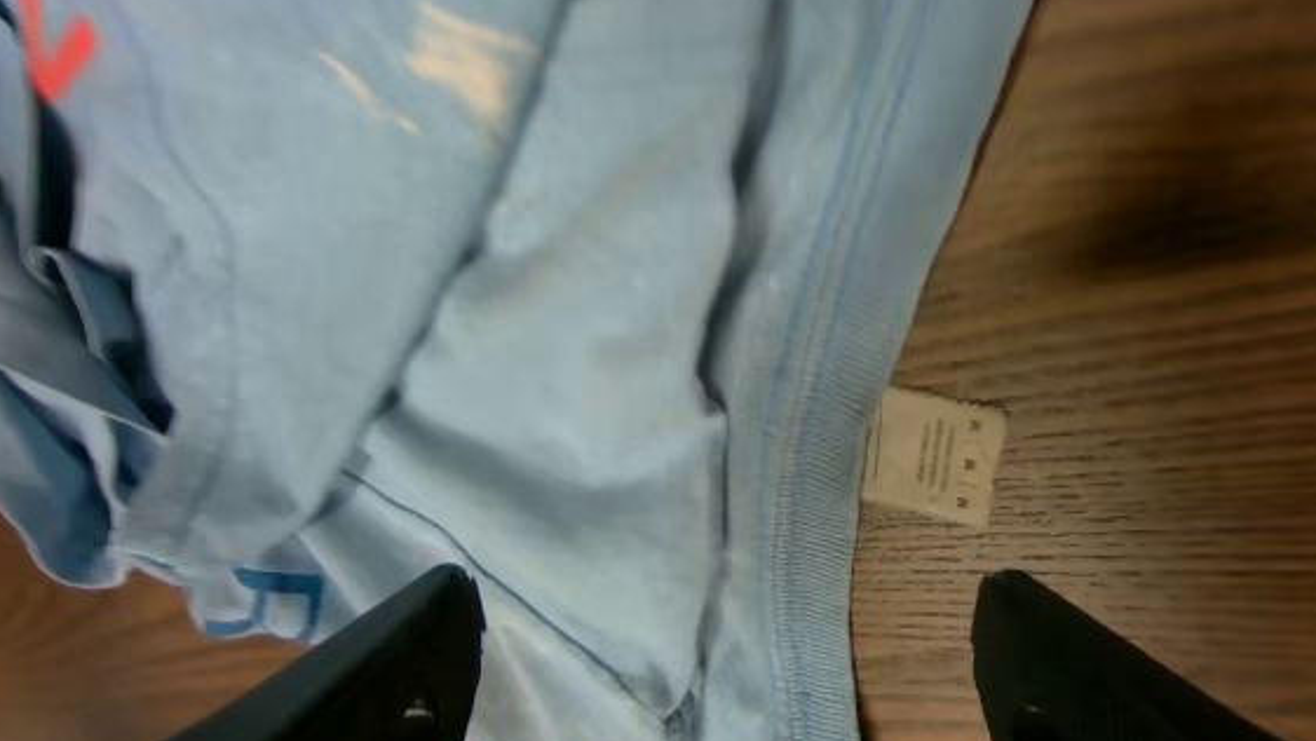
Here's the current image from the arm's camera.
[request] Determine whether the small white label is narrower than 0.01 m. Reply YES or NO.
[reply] NO
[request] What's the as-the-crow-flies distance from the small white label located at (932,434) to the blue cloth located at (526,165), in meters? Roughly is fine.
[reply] approx 0.10 m
